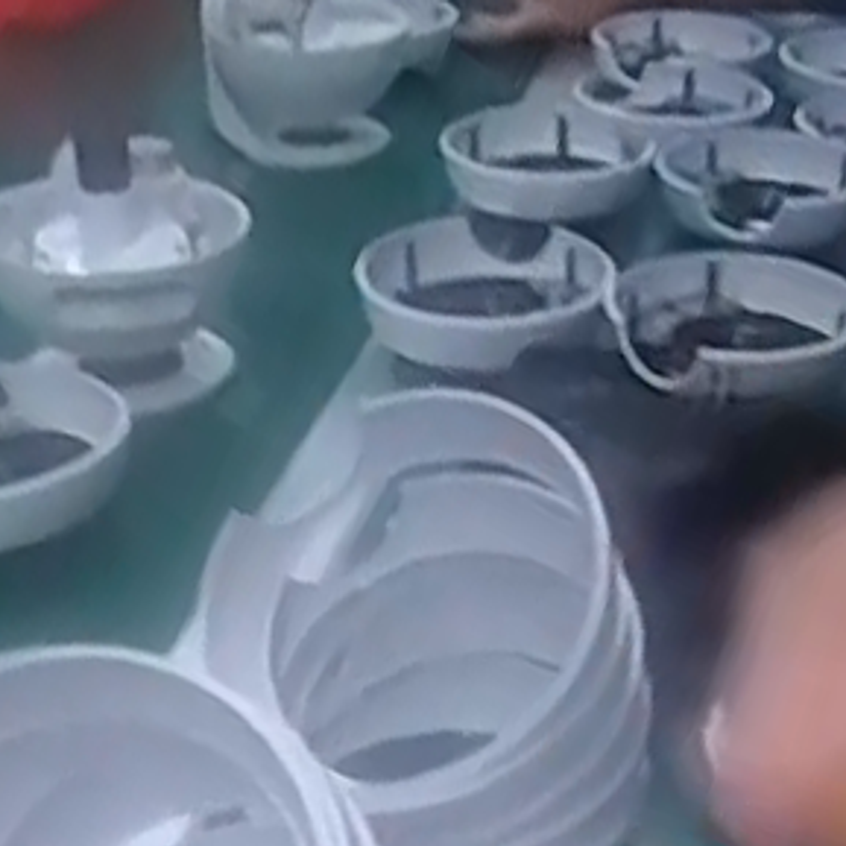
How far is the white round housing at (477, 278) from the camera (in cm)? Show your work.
Opposite edges: (353, 276), (602, 315)
True span ≈ 12.0 cm
Span in the image = sqrt((602 - 353)^2 + (315 - 276)^2) = 252 px
Focal length ≈ 1750 px
Depth = focal length * true span / span in the image = 1750 * 12.0 / 252 = 83.3 cm
